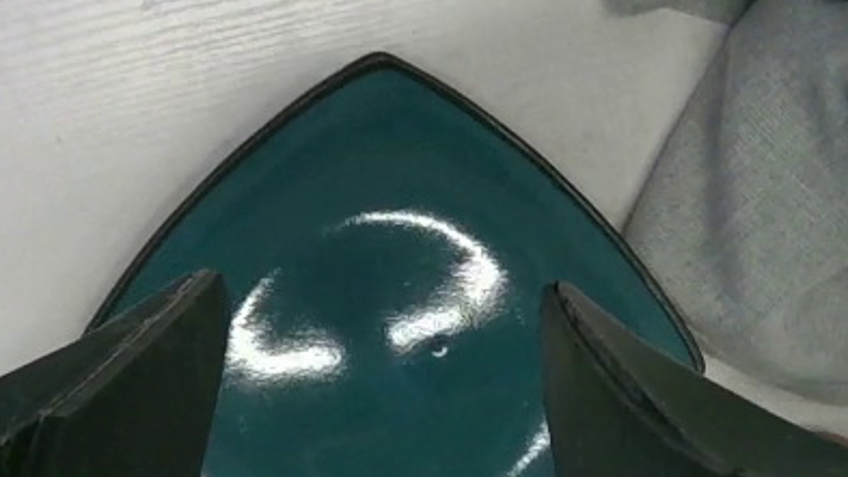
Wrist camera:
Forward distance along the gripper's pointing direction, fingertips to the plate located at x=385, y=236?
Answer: 9.1 cm
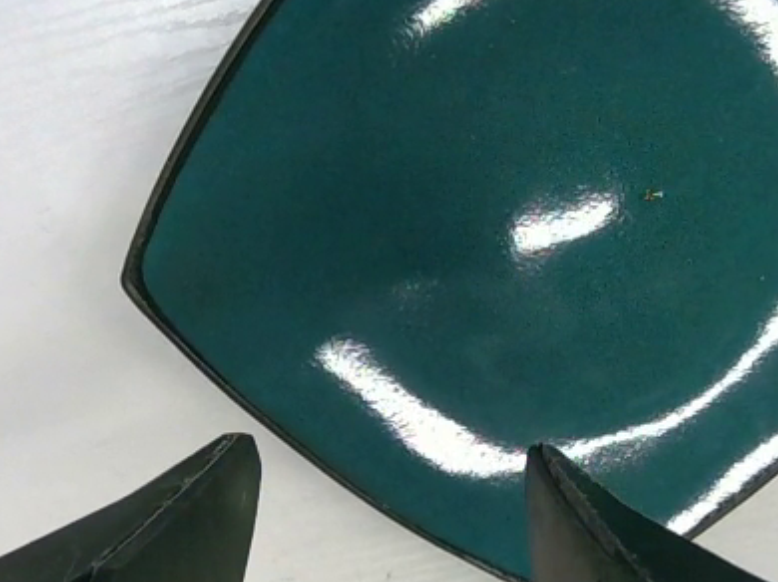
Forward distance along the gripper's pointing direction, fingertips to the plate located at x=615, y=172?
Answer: 7.8 cm
